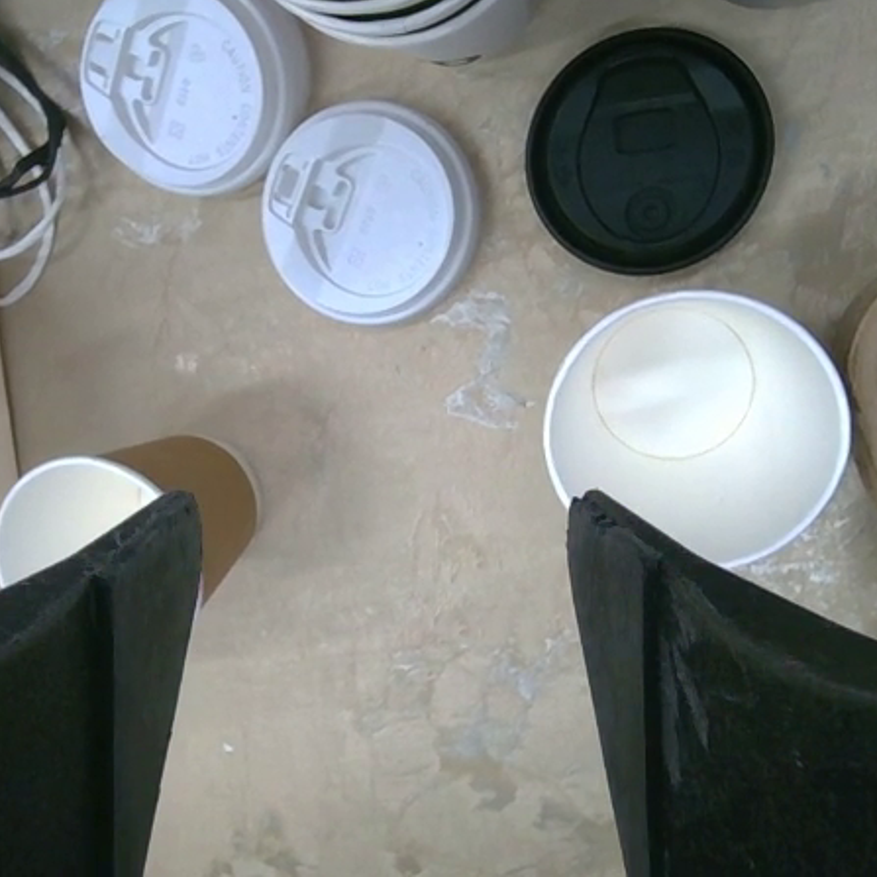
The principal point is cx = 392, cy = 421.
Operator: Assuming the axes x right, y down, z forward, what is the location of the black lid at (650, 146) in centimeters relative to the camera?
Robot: 9.2, -9.8, 30.4
